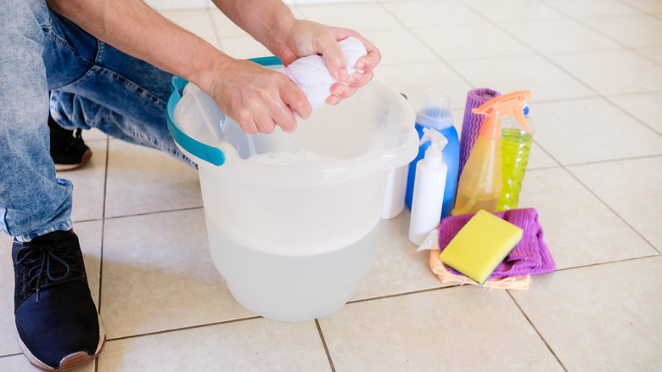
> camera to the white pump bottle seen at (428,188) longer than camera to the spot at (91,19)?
yep
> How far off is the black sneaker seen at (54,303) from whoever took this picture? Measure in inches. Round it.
46 inches
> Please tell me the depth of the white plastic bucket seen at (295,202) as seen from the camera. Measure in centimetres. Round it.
110 centimetres
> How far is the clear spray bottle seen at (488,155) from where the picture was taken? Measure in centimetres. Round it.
133 centimetres
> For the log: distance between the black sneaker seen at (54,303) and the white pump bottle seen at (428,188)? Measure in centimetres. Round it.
53 centimetres
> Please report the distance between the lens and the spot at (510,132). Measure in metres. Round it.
1.41 metres
